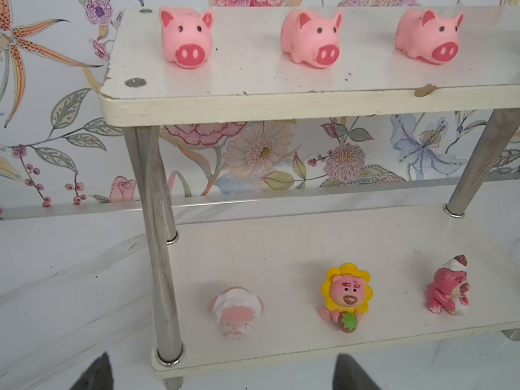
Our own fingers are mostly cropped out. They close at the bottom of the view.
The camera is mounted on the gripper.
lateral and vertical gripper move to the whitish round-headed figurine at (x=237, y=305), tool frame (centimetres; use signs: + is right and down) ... 1.3, 17.4
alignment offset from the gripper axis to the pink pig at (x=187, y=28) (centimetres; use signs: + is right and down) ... -2.2, -7.4
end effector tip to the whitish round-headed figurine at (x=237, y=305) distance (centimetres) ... 26.2
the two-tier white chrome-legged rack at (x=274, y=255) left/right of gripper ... right
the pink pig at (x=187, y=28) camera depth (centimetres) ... 19.9
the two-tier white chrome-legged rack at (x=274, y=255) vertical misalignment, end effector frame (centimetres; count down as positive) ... 20.7
